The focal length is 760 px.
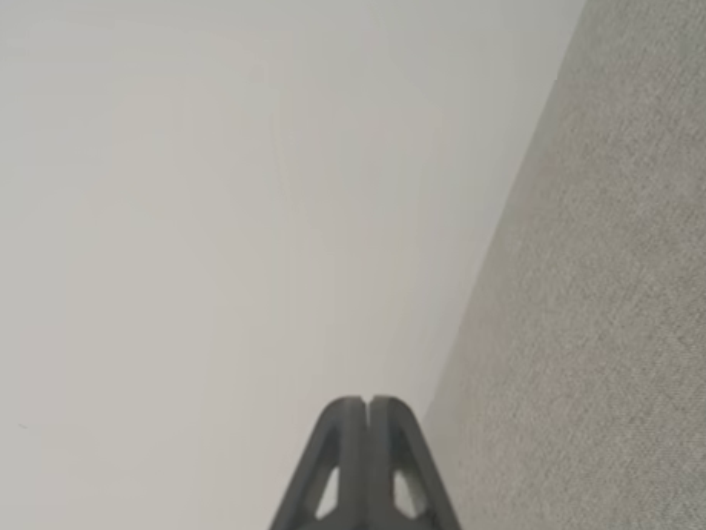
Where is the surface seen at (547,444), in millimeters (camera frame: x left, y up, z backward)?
(-77, -71, -297)

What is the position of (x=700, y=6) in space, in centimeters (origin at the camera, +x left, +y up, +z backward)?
(-11.3, 8.4, -24.7)

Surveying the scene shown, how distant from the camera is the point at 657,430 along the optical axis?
224mm

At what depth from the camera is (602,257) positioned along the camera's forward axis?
11.01 inches

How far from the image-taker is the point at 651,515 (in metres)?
0.221

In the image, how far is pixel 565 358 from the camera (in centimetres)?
29.6

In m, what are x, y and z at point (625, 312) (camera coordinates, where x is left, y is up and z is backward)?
(-0.092, -0.016, -0.255)

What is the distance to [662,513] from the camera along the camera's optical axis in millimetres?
215

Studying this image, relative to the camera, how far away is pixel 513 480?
325 millimetres

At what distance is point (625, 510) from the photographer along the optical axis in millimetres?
234

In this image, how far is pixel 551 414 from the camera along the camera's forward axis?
29.9cm

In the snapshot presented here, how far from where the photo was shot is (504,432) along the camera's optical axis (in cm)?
34.7
